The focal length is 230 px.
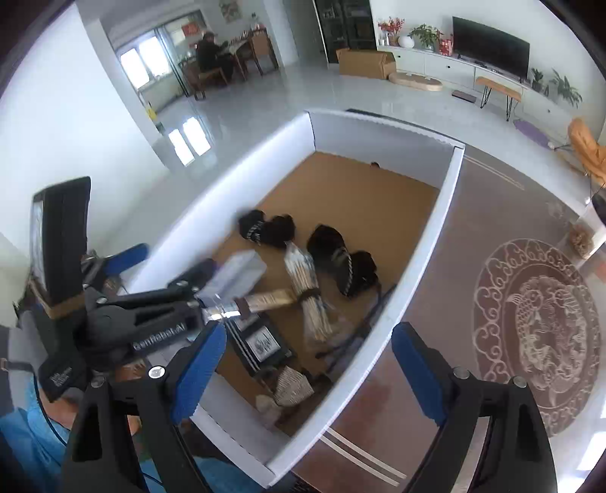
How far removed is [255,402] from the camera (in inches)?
9.80

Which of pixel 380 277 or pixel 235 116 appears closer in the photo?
pixel 380 277

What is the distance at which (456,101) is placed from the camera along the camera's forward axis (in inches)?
61.72

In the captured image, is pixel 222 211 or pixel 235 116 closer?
pixel 222 211

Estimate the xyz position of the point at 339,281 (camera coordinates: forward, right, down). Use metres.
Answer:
(0.300, 0.042, 0.027)

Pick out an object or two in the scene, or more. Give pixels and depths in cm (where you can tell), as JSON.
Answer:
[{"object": "patterned round rug", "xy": [538, 330]}, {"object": "silver rhinestone bow", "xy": [292, 387], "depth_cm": 22.4}]

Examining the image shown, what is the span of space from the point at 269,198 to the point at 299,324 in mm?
251

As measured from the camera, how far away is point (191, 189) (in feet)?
5.095

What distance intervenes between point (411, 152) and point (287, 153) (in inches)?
9.23

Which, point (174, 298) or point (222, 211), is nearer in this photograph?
point (174, 298)

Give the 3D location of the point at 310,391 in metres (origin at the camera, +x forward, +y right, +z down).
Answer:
(0.225, 0.005, 0.142)

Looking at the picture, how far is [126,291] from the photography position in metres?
0.259

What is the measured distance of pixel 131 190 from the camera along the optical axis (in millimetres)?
1452

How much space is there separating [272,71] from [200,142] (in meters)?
2.330

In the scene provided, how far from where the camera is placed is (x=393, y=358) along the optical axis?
0.815 feet

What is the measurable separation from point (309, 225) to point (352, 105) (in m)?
1.973

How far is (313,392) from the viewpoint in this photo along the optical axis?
0.749 feet

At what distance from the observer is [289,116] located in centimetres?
187.5
